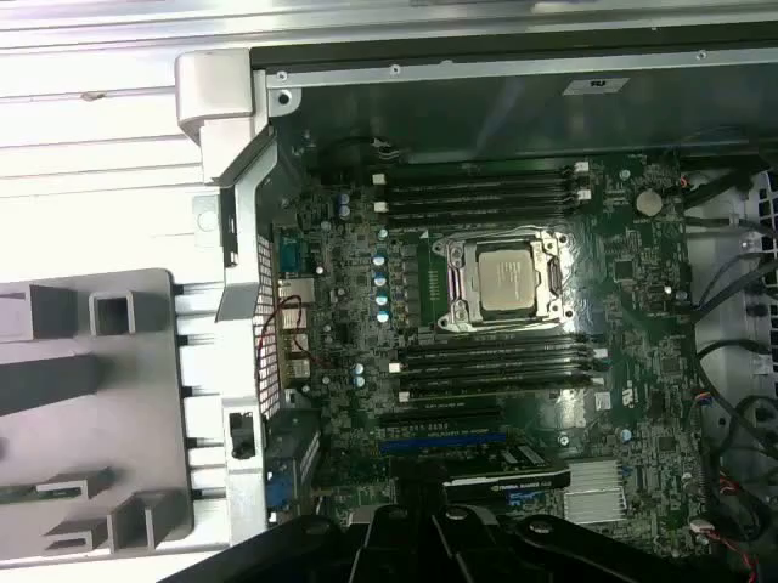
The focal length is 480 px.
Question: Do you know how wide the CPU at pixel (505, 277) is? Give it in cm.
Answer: 4.0 cm

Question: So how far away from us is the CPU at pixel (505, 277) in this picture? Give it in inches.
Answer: 13.9 in

